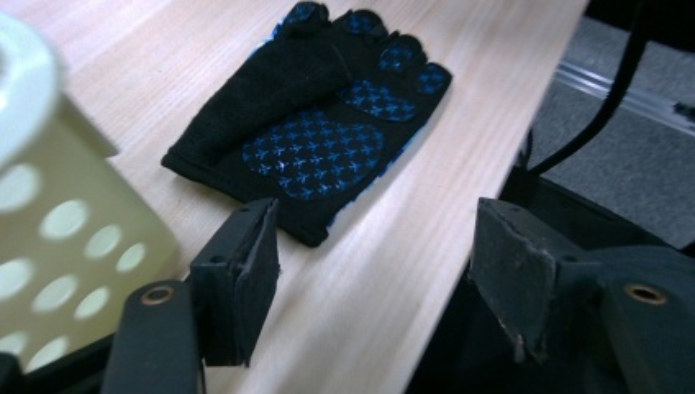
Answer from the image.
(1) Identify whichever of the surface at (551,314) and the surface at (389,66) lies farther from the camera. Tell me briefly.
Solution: I'd go with the surface at (389,66).
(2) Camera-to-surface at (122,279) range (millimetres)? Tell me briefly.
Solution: The surface at (122,279) sits about 102 millimeters away.
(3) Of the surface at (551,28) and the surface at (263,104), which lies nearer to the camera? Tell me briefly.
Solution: The surface at (263,104), I think.
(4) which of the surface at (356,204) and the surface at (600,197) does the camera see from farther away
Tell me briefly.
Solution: The surface at (600,197) is further away.
